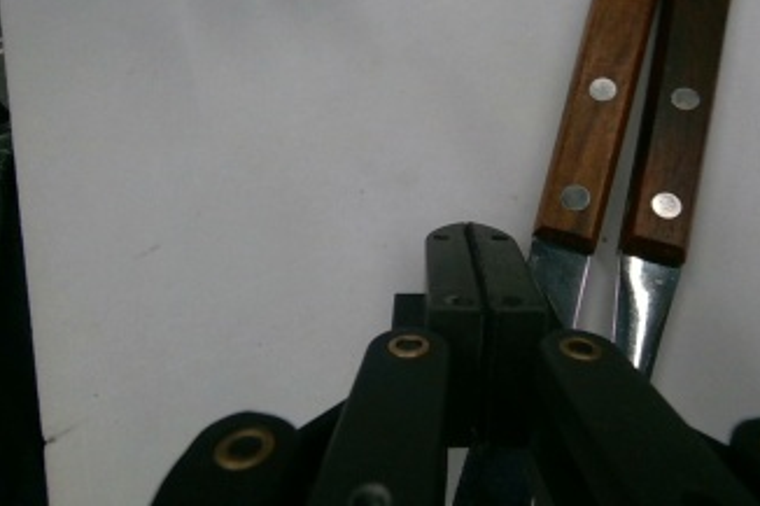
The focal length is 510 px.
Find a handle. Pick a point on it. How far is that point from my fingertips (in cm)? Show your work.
Where the fingertips would meet: at (454, 255), depth ≈ 11.2 cm
Handle: at (677, 159), depth ≈ 10.8 cm
Forward = object depth - fingertip depth = 10.8 - 11.2 = -0.4 cm
Right of the fingertips ≈ 4.7 cm
Down from the fingertips ≈ -2.1 cm
Straight-line distance = √(forward² + right² + down²) = √((-0.4)² + 4.7² + (-2.1)²) = 5.2 cm
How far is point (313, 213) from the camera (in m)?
0.124
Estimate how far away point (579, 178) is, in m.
0.109
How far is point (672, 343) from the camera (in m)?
0.105
